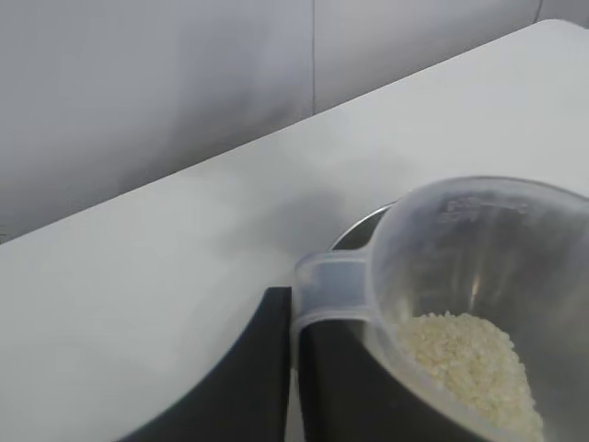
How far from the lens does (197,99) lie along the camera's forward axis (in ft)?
1.642

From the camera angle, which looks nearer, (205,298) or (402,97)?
(205,298)

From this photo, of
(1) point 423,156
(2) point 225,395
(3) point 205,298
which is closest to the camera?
(2) point 225,395

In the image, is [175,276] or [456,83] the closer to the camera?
[175,276]

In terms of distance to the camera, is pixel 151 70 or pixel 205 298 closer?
pixel 205 298

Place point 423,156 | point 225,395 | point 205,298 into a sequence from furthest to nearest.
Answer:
point 423,156 → point 205,298 → point 225,395

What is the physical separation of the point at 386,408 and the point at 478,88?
0.496 m

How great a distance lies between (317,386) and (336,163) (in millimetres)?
374

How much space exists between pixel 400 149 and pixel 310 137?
0.290ft

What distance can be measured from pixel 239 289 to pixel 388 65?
0.400 metres

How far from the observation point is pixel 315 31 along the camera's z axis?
1.740 ft

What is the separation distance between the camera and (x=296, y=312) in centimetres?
10.6

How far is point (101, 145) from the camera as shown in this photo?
0.472 meters

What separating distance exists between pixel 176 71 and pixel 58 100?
0.357ft

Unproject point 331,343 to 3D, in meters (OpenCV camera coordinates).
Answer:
(0.006, 0.026, 0.091)

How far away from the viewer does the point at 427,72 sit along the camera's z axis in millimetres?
529

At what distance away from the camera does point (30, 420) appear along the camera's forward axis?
32.1cm

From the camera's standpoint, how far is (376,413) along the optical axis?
0.068 m

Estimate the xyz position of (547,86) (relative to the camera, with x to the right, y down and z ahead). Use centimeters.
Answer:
(26.2, -12.9, 51.0)

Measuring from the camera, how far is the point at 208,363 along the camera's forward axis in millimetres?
339

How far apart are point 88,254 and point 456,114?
368 mm

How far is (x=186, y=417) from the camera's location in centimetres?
6.7

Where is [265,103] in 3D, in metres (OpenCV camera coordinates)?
(-0.039, -0.122, 0.557)
